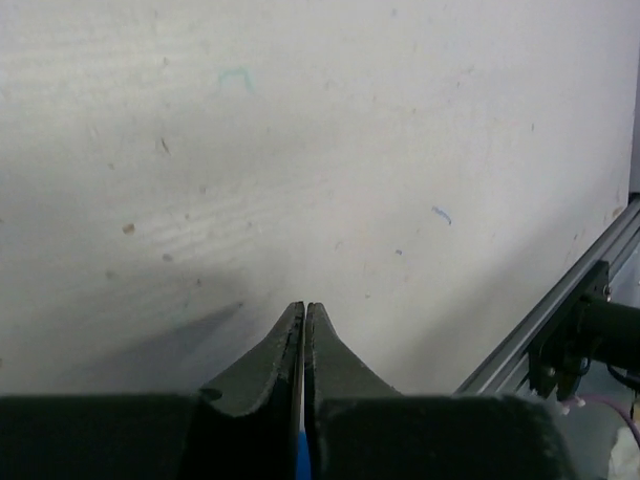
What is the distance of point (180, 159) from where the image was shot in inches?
5.53

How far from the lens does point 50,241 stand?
119 mm

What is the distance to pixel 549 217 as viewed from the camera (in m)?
0.365

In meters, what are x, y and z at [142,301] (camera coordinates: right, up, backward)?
(-0.060, -0.021, -0.138)

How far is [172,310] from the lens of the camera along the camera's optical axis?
0.146 m

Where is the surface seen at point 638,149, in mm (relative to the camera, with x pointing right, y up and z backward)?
(453, 129, -564)

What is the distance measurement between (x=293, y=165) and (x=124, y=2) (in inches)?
3.11

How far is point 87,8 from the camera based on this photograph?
11.7 cm

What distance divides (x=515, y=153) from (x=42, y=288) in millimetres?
304

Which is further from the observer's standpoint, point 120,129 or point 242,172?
point 242,172

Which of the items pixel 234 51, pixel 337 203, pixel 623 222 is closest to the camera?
pixel 234 51

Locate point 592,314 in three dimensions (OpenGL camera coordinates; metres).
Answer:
(0.273, -0.075, -0.400)

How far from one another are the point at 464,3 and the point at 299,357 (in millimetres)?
232

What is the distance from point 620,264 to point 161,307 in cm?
60.6

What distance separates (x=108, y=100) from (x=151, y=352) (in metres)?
0.084

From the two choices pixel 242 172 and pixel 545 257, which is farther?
pixel 545 257

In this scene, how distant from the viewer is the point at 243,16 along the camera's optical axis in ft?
0.484

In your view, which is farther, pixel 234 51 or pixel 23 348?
pixel 234 51

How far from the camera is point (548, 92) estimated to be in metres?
0.327

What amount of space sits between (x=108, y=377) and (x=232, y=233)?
0.064 meters

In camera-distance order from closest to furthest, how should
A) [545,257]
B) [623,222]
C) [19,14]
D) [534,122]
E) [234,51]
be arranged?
1. [19,14]
2. [234,51]
3. [534,122]
4. [545,257]
5. [623,222]

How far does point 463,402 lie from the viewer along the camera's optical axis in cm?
3.3

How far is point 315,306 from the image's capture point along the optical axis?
0.138 metres
